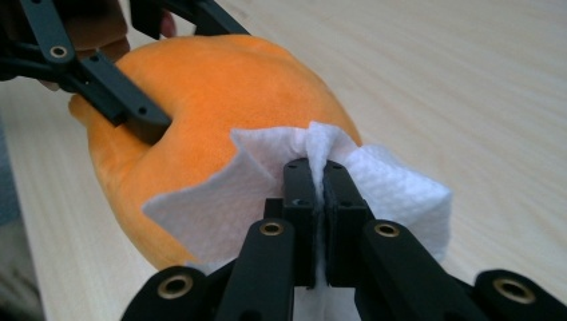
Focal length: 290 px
> i need the depth for the spot at (449, 91)
Give it in mm. A rough figure will do. Say it as you would aloud.
two hundred forty-five millimetres
> What's the depth of the spot at (548, 28) in this frame in mm? A rough figure will do. Say it as you would aloud.
two hundred ninety-three millimetres
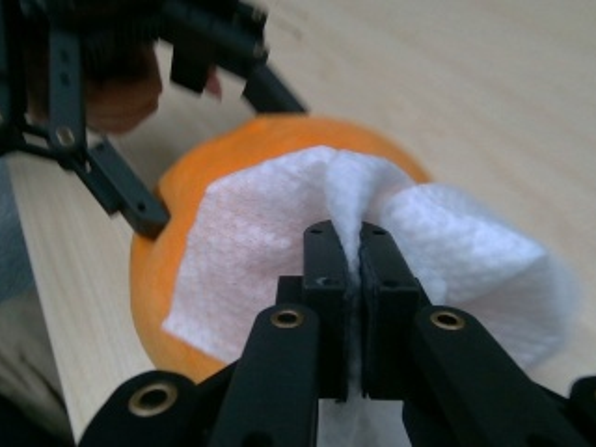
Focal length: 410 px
> i need the depth for the spot at (328, 60)
Give it in mm. A rough figure will do. Say it as you would aloud.
three hundred thirty-four millimetres
> What's the depth of the spot at (310, 332) in this frame in mm? A rough figure will do. Say it as you would aloud.
sixty-four millimetres
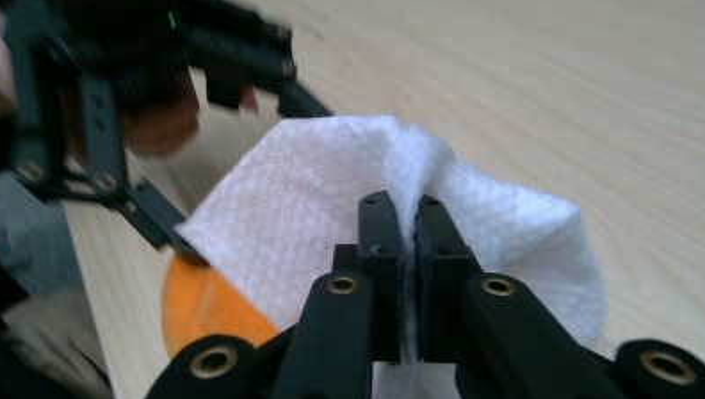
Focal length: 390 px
> i need the depth for the spot at (632, 317)
Give it in mm. A rough figure will do. Say it as you would aloud.
one hundred seventy-nine millimetres
> What's the depth of the spot at (613, 13) in this frame in mm? A rough figure will do. Say it as you would aloud.
three hundred thirty-nine millimetres
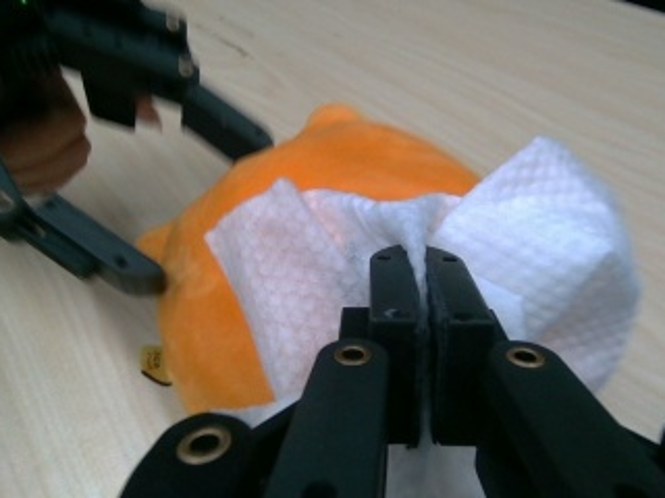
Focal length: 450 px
> i need the depth for the spot at (539, 436)
Give it in mm. A rough figure will do. Say it as you would aloud.
fifty millimetres
> What's the depth of the spot at (28, 461) in this frame in mm? A rough figure will do. Say it as you would aloud.
one hundred eighty-two millimetres
